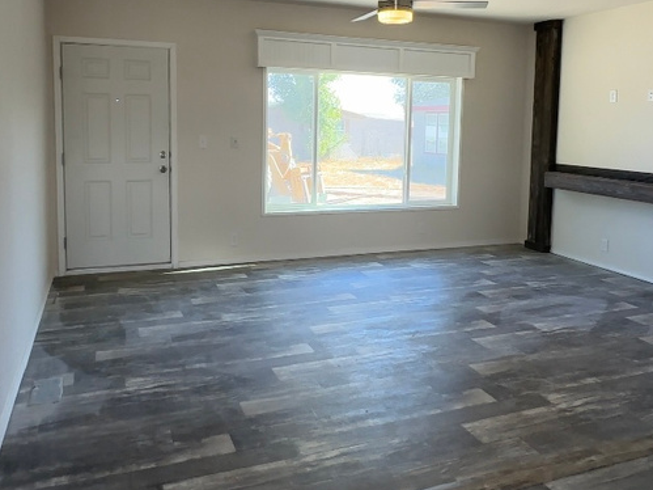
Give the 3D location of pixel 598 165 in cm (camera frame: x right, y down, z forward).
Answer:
(269, -79, 575)

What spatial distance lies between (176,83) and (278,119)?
1035 millimetres

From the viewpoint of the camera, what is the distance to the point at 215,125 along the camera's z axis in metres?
5.41

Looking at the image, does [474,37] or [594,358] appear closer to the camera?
[594,358]

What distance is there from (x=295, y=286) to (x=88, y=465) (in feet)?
8.83

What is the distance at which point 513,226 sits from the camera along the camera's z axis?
22.6ft

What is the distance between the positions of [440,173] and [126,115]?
3.34m

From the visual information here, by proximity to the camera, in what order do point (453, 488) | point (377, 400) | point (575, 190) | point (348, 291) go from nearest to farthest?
point (453, 488), point (377, 400), point (348, 291), point (575, 190)

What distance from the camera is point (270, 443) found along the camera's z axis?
2.60 metres

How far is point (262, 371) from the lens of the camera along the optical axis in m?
3.31

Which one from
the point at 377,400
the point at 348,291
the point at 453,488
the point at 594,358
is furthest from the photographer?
the point at 348,291

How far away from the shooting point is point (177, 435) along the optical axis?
104 inches

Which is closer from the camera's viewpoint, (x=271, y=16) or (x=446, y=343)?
(x=446, y=343)

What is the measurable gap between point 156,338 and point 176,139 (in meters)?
2.19

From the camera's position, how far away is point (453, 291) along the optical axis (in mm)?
4877

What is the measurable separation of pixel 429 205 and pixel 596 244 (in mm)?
1717

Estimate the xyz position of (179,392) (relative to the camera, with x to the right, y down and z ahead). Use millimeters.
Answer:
(-726, 721, 3048)

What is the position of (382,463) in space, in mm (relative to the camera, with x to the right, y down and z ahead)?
(227, 859, 2454)

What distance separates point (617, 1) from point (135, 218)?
15.5 ft

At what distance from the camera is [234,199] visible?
562 centimetres

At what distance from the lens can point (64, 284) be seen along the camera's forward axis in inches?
195

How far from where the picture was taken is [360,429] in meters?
2.72

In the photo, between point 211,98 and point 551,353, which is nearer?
point 551,353
